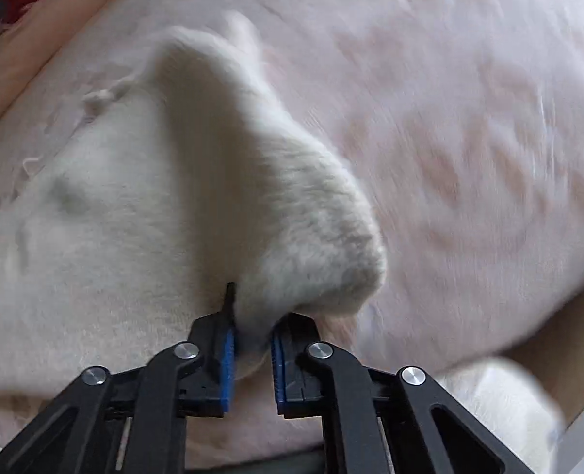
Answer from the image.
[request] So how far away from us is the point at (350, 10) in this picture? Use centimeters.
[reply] Estimated at 18.4 centimeters.
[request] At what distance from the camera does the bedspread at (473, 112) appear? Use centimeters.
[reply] Roughly 13.1 centimeters.
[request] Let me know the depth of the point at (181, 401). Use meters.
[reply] Roughly 0.063 meters.
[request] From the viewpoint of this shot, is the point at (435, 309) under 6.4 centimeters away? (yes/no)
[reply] no
